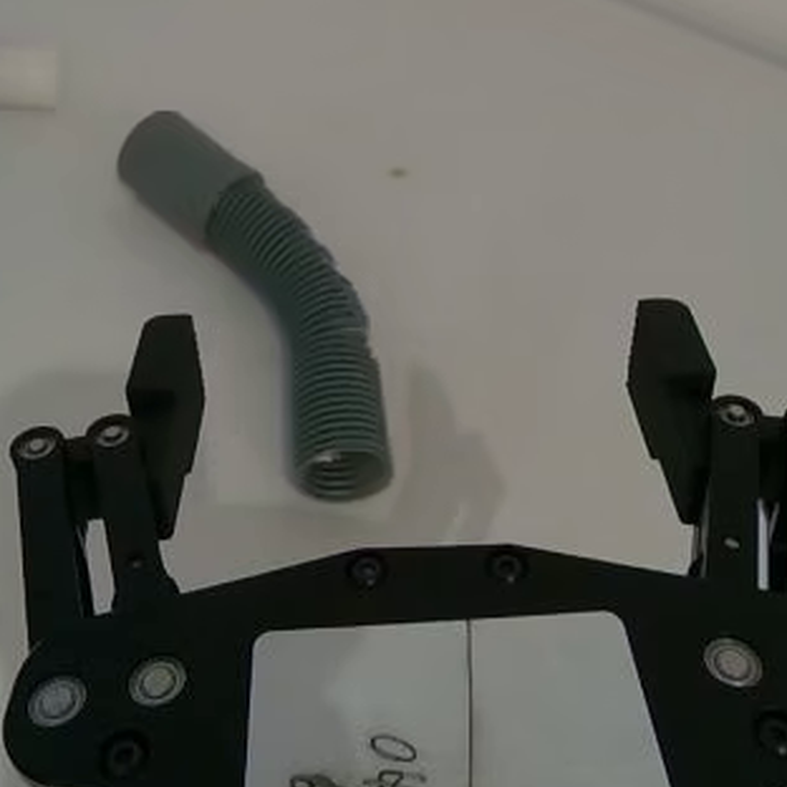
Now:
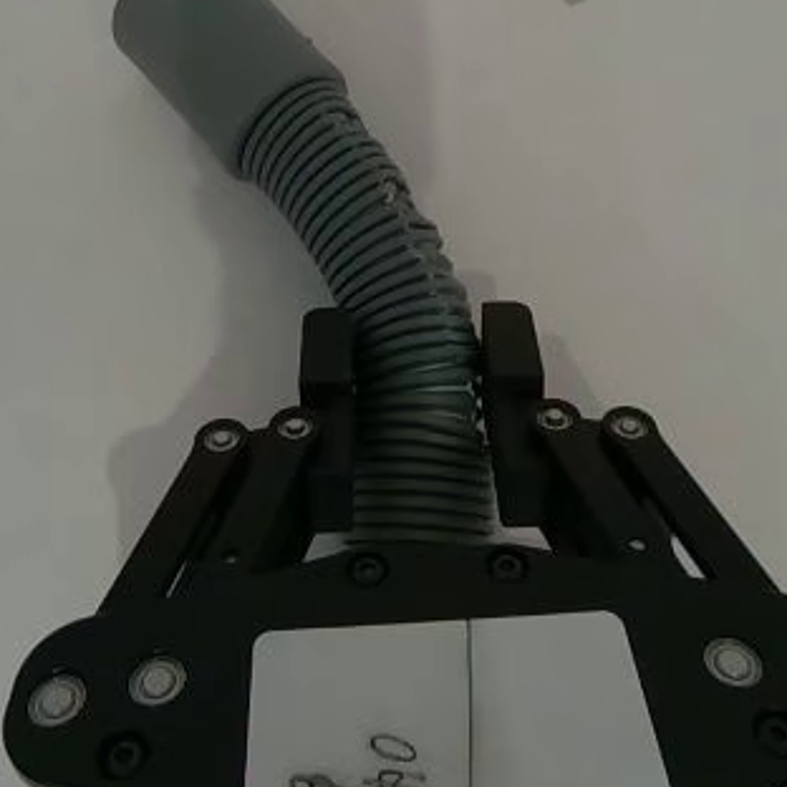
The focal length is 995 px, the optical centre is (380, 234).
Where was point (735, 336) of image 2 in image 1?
[472, 351]
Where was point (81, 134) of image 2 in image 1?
[88, 224]
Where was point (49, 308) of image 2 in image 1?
[64, 314]
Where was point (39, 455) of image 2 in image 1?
[54, 391]
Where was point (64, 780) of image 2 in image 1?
on the gripper
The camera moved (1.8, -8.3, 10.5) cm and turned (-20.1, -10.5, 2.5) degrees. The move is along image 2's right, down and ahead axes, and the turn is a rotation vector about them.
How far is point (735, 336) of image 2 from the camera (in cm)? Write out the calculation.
Match in image 1: (472, 351)
Lens distortion: small
With the camera's turn undone = (472, 351) rotated by (20.1, 10.5, -2.5) degrees = (665, -15)
Disparity in y = -15 − 336 = -351 px
Pixels from centre = -15 − 234 = -249 px
Depth = (focal length × move down − pixels from centre × move ahead) / disparity = (995 × (-8.3) − (-249) × 10.5) / (-351) = (-8258.5 − (-2614.5)) / (-351) = -5644 / (-351) = 16.1 cm
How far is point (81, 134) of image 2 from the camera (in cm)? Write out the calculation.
Match in image 1: (88, 224)
Lens distortion: small
With the camera's turn undone = (88, 224) rotated by (20.1, 10.5, -2.5) degrees = (259, -125)
Disparity in y = -125 − 134 = -259 px
Pixels from centre = -125 − 234 = -359 px
Depth = (focal length × move down − pixels from centre × move ahead) / disparity = (995 × (-8.3) − (-359) × 10.5) / (-259) = (-8258.5 − (-3769.5)) / (-259) = -4489 / (-259) = 17.3 cm
